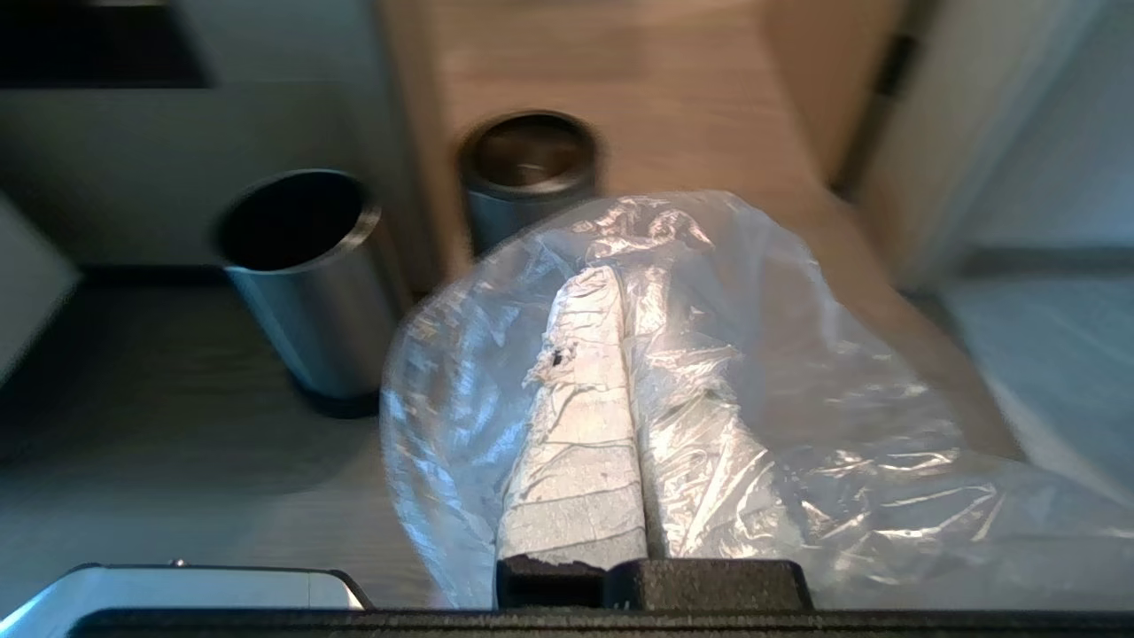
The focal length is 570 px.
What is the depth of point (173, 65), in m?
0.712
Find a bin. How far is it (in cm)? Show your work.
Pixel: (329, 324)
Edges: (263, 330), (393, 251)
Apparent size = √((393 − 263)² + (330 − 251)²) = 152 px
Actual size ≈ 19.7 cm
Distance from the camera = focal length × actual size ÷ apparent size = 570 × 19.7 ÷ 152 = 73.9 cm
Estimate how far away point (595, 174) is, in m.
0.766
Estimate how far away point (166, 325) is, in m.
1.003
